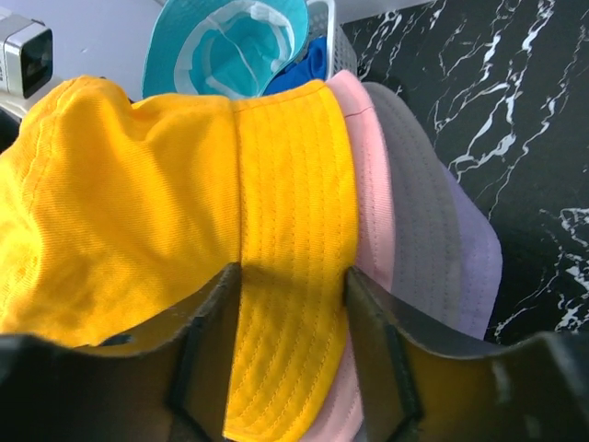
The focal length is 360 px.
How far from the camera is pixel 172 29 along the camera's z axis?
454 mm

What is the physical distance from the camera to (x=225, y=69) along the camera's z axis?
553 mm

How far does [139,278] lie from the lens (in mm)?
134

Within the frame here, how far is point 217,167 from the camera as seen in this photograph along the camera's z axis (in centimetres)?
14.3

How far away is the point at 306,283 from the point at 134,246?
67 millimetres

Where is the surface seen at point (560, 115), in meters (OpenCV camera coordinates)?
(0.203, -0.085, 0.276)

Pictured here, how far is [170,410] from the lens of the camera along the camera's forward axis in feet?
0.217

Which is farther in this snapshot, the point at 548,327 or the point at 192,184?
the point at 548,327

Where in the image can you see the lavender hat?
[474, 262]

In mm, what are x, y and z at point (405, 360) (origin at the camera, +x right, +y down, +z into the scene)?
(21, 27, 70)

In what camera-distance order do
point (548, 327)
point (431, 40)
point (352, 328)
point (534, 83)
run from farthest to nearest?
point (431, 40)
point (534, 83)
point (548, 327)
point (352, 328)

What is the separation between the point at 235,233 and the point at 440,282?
0.278 ft

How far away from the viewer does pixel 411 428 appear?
0.232 feet

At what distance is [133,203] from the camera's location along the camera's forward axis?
13.9 centimetres

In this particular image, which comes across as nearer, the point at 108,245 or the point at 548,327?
the point at 108,245

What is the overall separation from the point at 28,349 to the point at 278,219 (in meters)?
0.105

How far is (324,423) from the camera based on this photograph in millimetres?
139

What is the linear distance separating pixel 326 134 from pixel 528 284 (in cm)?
19.6
